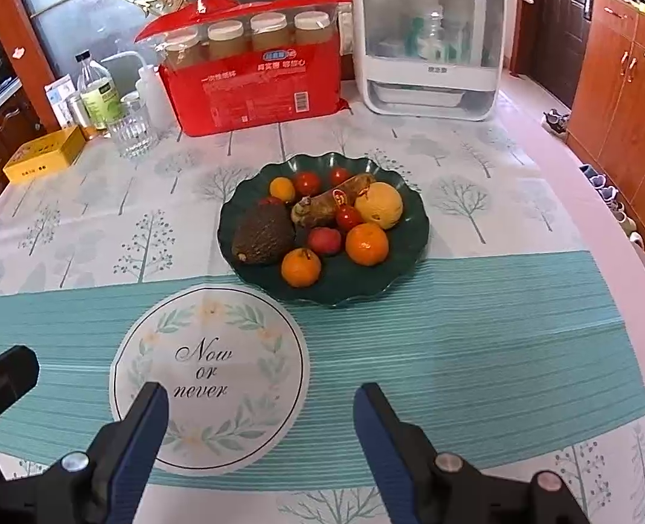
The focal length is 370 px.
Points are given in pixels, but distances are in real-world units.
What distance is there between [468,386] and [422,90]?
1.582 ft

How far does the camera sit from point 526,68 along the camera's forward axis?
2.620 metres

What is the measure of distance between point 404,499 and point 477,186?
1.597ft

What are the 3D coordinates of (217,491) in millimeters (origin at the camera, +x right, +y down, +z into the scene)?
(-81, 190, 254)

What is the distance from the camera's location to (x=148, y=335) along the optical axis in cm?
35.1

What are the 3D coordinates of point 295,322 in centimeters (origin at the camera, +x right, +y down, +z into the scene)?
(-2.7, 5.9, 35.9)

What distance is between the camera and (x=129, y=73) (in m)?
0.630

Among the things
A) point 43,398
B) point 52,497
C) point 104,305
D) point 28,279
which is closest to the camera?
point 52,497

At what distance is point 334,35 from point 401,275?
402 mm

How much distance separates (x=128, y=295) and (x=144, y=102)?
421mm

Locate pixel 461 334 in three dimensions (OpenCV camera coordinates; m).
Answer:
(0.141, 0.068, 0.346)

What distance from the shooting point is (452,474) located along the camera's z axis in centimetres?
7.5

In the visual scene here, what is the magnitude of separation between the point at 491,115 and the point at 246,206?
509mm

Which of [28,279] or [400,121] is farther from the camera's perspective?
[400,121]

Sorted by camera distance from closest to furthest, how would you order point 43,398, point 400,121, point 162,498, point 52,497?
point 52,497, point 162,498, point 43,398, point 400,121

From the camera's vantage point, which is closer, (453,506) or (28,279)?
(453,506)

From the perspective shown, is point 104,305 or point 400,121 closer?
point 104,305

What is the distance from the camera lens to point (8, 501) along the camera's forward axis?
0.156 feet

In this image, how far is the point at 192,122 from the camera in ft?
1.876

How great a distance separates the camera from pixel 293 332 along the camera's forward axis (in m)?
0.352

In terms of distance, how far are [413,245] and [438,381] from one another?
145 millimetres

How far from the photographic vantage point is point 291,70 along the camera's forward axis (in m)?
0.527

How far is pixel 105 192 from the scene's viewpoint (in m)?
0.519
